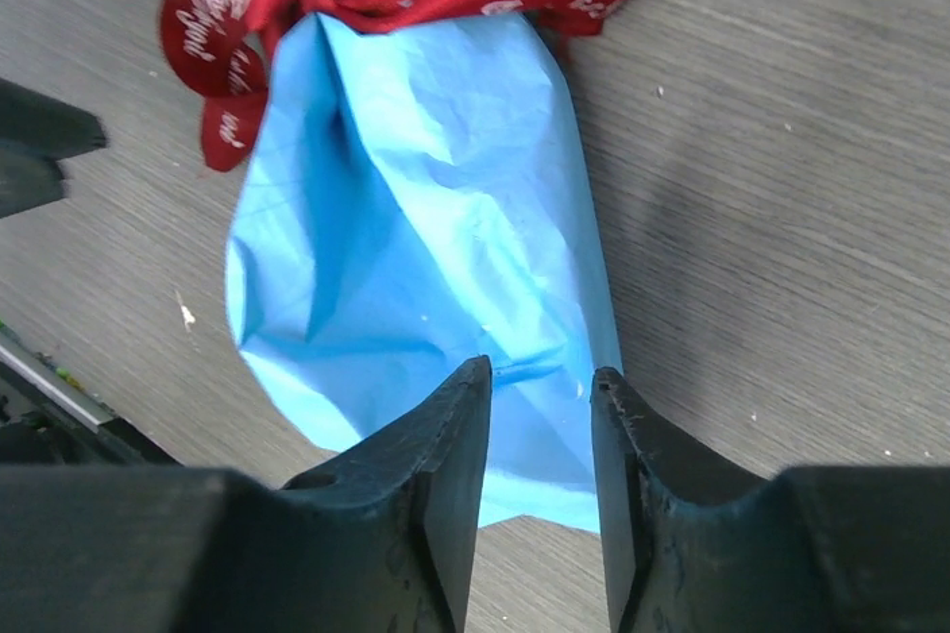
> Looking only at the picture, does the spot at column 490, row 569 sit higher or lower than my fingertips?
lower
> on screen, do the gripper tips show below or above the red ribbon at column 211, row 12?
below
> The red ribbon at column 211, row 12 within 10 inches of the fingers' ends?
yes
